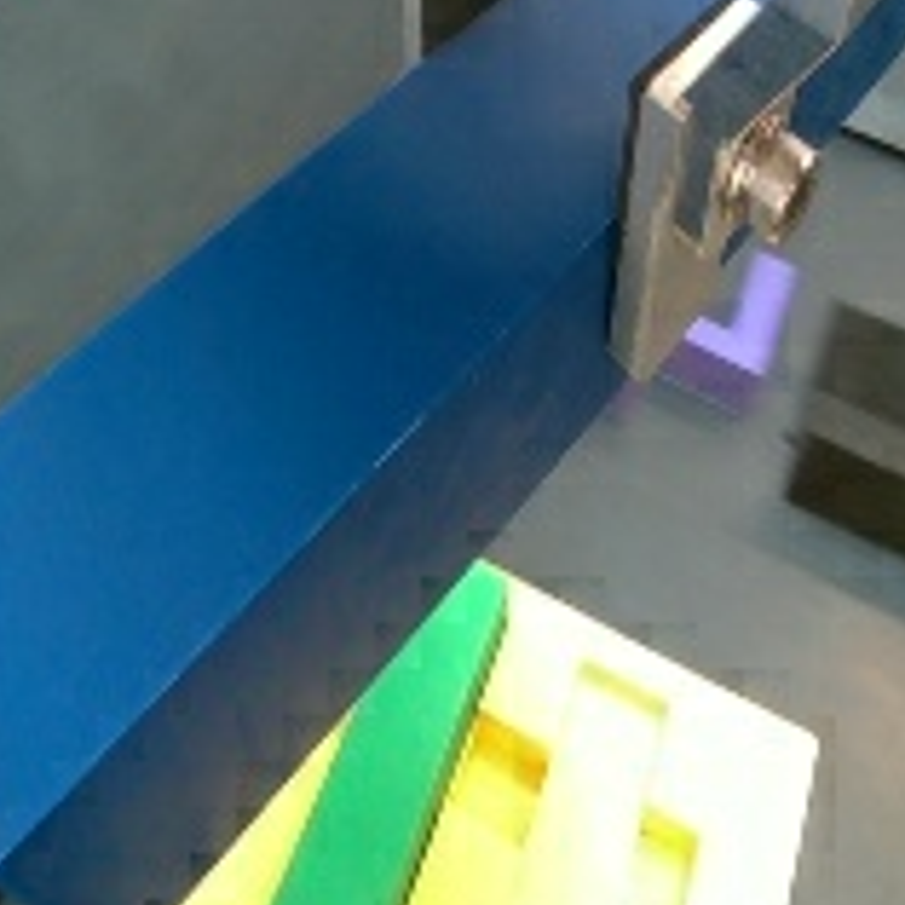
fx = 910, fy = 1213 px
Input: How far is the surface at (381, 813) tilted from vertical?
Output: 89 deg
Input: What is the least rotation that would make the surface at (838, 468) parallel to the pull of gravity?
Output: 0 deg
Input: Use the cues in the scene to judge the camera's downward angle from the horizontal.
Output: 57 deg
